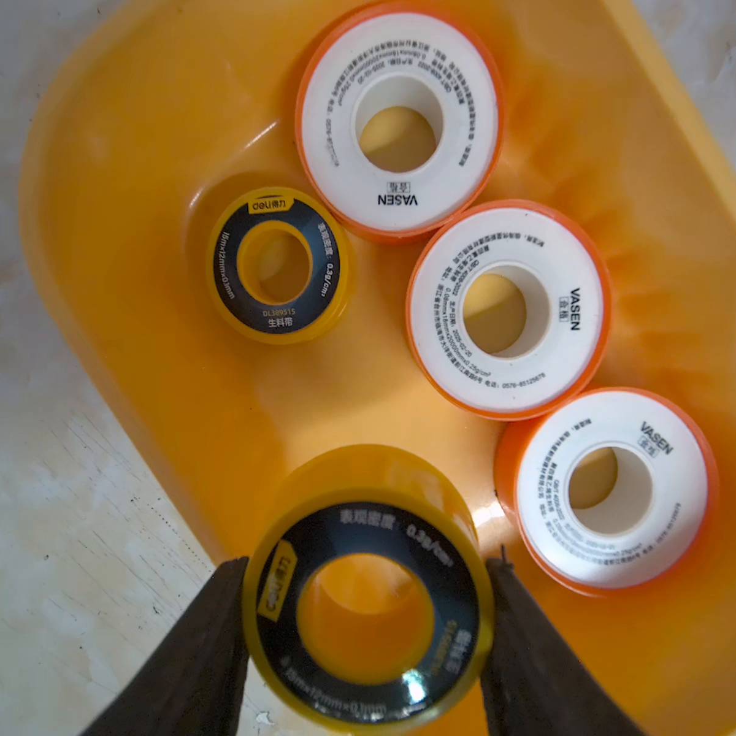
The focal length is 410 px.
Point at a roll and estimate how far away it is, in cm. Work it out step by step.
Position in the image: (398, 57)
Edge pixels: (311, 181), (487, 53)
Span in pixels = √((487 − 311)² + (181 − 53)²) = 218 px
Physical span ≈ 6.9 cm
Depth = focal length × physical span ÷ span in pixels = 410 × 6.9 ÷ 218 = 13.0 cm
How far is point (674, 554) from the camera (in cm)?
14.7
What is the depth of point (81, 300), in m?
0.11
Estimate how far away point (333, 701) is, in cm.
8.4
